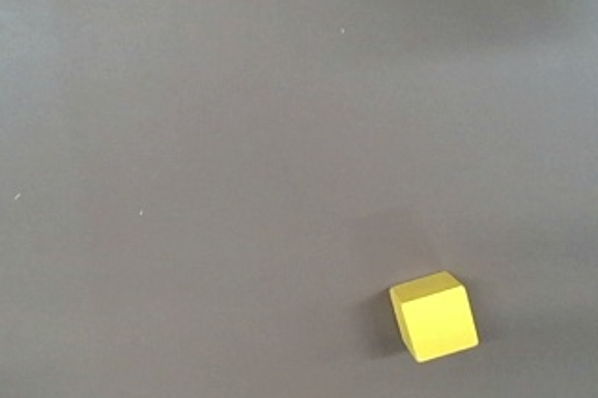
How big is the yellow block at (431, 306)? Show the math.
Real size: about 6.3 cm
Edge pixels: (423, 277), (446, 354)
Size in the image = sqrt((446 - 423)^2 + (354 - 277)^2) = 80 px
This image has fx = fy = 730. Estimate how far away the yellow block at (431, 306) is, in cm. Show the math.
Depth = focal length * real size / size in the image = 730 * 6.3 / 80 = 57.5 cm
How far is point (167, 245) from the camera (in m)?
0.586
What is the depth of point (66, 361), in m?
0.606
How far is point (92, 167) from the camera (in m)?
0.574
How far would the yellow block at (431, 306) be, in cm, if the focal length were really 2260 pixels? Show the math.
Depth = focal length * real size / size in the image = 2260 * 6.3 / 80 = 178.0 cm
